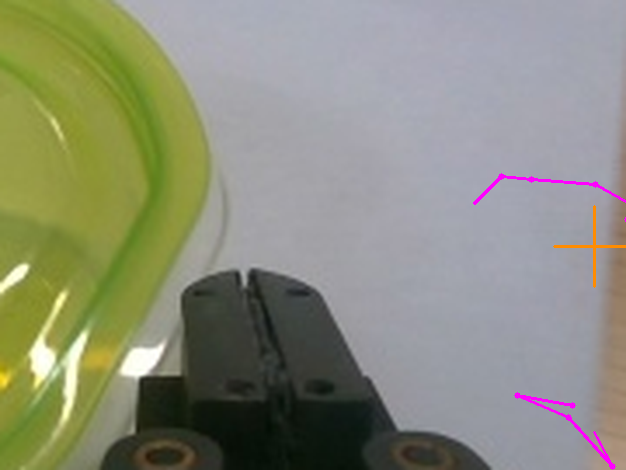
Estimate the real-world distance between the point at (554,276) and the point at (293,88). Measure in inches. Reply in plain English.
The direct distance between the point at (554,276) and the point at (293,88) works out to 3.1 in.
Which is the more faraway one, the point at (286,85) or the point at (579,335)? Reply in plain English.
Ranking the point at (286,85) and the point at (579,335) by depth, the farther comes out as the point at (286,85).
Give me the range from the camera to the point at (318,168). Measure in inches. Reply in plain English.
The distance from the camera to the point at (318,168) comes out to 7.5 in.
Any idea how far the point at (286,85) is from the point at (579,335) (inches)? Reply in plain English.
The distance from the point at (286,85) to the point at (579,335) is 3.7 in.
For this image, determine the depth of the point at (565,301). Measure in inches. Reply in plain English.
Seen from the camera, the point at (565,301) lies at a depth of 7.1 in.
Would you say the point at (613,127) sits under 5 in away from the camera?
no
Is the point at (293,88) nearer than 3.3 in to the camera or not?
no
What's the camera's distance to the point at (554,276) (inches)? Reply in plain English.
As far as I can tell, the point at (554,276) is 7.2 in from the camera.
